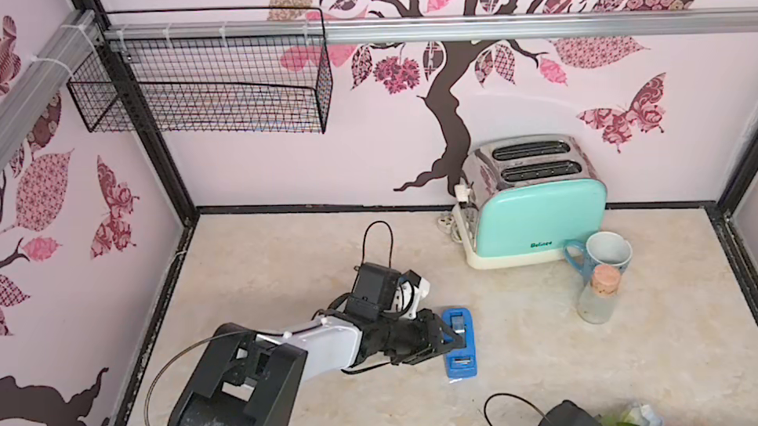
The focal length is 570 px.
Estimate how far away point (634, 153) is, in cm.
117.9
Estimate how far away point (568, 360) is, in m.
0.998
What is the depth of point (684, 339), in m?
1.028
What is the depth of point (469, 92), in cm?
107.8
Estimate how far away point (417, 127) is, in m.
1.134
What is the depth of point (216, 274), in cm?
112.4
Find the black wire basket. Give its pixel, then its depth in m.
(183, 74), 0.963 m
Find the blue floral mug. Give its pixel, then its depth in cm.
(611, 247), 105.8 cm
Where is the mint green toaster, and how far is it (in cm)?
(520, 198), 100.4 cm
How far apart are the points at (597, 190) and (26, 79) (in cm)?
90.0
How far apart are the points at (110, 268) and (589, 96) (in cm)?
93.3
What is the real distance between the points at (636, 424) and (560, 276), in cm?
35.1
